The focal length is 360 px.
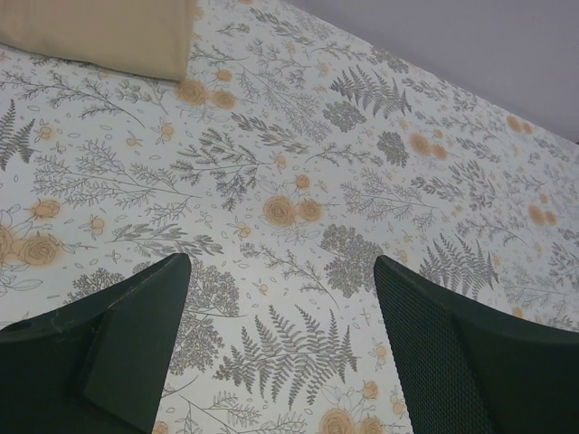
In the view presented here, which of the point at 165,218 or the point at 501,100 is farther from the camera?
the point at 501,100

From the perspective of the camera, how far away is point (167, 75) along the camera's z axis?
0.409 meters

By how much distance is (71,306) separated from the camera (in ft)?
0.297

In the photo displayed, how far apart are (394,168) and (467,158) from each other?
0.170 metres

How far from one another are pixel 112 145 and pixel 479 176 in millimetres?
557

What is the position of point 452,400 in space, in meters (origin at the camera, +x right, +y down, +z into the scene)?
(0.039, 0.042, 0.081)

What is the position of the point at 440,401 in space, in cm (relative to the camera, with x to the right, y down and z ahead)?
(3.9, 4.5, 8.7)

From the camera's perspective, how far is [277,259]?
39.3 cm

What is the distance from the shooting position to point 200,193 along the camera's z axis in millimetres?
386

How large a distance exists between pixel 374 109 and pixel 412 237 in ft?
0.683

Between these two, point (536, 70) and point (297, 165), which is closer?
point (297, 165)

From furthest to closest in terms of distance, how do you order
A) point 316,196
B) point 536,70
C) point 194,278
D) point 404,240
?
1. point 536,70
2. point 404,240
3. point 316,196
4. point 194,278

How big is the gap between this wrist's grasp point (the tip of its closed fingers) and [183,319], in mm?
219

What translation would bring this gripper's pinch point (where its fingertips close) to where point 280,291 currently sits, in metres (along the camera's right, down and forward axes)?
(0.000, 0.058, 0.232)

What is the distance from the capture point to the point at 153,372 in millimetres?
112

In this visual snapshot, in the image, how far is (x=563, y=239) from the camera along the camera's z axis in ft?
2.053

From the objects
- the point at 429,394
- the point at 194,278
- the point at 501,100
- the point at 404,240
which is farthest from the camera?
the point at 501,100

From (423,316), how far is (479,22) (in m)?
0.658

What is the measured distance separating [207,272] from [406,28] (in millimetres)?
532

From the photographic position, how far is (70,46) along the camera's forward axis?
1.210 ft

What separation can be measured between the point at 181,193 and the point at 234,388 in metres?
0.201

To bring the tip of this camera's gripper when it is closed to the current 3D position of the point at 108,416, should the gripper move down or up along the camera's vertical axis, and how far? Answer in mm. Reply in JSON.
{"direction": "down", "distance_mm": 29}

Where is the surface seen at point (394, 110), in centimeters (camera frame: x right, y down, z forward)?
(18.1, -17.6, 56.8)

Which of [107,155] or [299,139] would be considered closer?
[107,155]

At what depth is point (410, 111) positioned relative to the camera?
22.92 inches

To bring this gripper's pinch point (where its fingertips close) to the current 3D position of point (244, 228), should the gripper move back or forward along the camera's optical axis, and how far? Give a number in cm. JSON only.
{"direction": "forward", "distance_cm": 24.2}

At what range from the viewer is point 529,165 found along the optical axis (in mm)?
670
